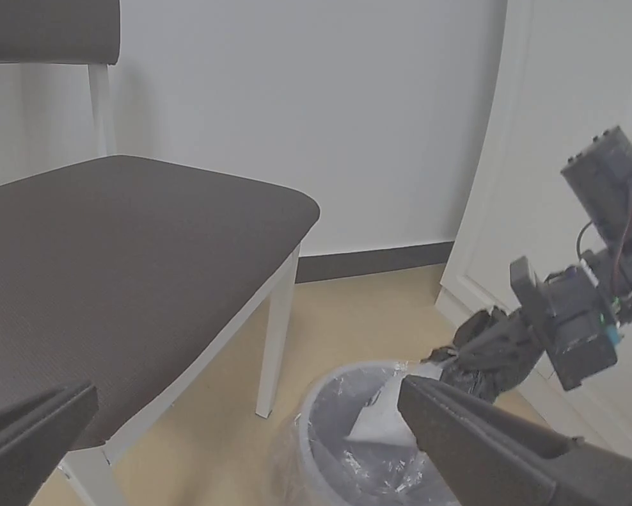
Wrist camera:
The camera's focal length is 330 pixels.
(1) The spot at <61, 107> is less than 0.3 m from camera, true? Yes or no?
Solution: no
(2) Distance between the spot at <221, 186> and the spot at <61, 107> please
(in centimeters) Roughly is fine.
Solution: 47 cm
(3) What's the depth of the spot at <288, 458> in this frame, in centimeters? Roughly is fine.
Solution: 33 cm
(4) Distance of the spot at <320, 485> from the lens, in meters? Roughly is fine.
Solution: 0.29 m
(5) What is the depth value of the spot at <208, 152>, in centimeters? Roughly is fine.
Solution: 71 cm
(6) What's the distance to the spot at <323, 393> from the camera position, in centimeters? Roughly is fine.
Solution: 40 cm
